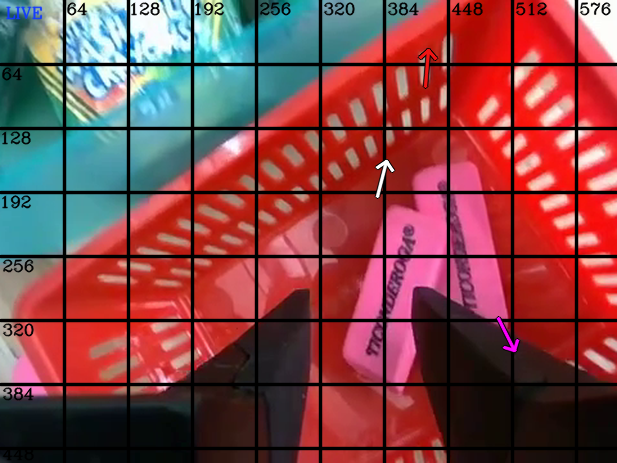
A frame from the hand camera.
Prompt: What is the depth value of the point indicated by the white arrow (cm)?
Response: 14.4 cm.

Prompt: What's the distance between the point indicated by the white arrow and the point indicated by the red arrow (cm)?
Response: 4.8 cm.

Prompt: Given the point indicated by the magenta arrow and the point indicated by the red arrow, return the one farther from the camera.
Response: The point indicated by the red arrow.

